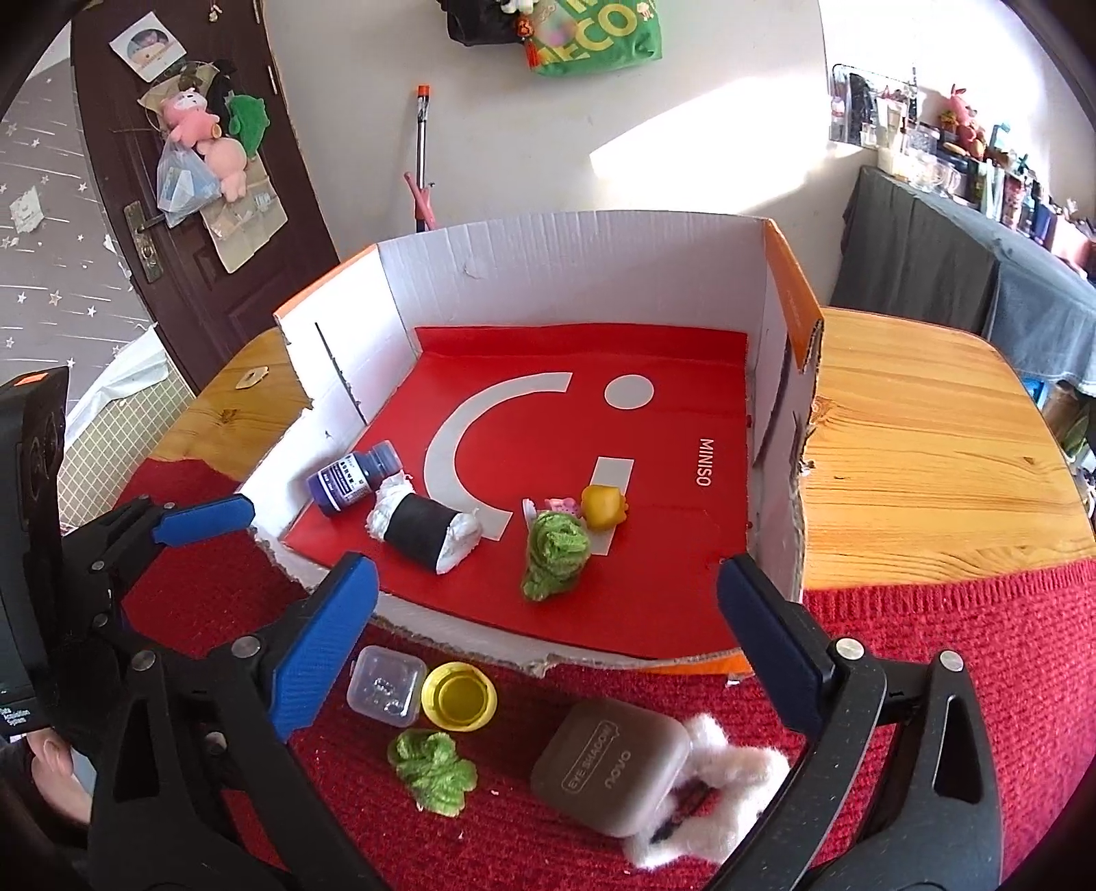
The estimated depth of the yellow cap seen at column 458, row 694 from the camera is 154 mm.
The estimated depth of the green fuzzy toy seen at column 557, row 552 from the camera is 162 mm.
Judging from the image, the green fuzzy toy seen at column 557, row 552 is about 36 mm long.
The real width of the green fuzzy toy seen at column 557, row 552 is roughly 25 mm.
